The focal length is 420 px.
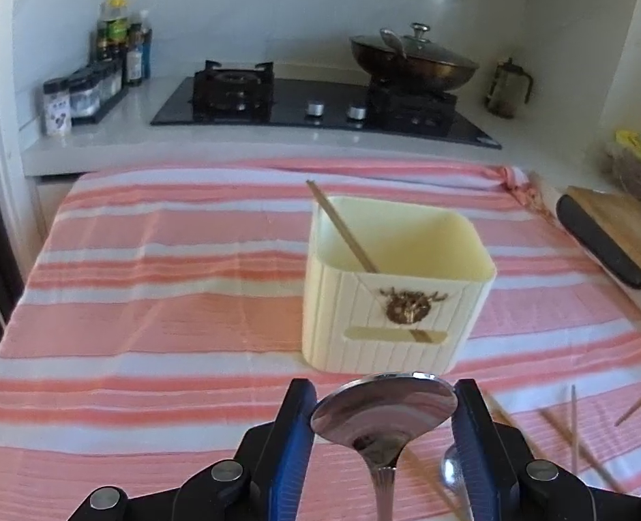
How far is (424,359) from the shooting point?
383mm

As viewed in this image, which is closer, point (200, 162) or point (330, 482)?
point (330, 482)

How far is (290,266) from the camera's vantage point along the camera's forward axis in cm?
51.5

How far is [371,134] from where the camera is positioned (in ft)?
2.66

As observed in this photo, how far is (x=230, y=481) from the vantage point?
7.2 centimetres

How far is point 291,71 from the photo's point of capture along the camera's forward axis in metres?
1.15

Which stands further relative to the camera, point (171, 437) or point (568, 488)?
point (171, 437)

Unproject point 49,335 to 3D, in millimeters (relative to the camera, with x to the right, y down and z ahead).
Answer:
(-297, 74, 383)

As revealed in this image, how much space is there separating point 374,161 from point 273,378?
0.47 m

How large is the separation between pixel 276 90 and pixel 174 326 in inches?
29.66

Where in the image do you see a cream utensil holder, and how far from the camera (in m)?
(396, 297), 0.334 m

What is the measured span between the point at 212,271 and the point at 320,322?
0.624 ft

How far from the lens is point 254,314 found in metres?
0.45

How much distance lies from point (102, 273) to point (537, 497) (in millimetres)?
515

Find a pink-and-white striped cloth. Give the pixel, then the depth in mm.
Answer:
(146, 311), 428 mm

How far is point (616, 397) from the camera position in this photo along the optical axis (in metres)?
0.38

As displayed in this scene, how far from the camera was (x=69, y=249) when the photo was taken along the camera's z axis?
504 mm

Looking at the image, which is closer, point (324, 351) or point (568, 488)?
point (568, 488)

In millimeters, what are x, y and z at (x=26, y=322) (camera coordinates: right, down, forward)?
(-340, 63, 394)
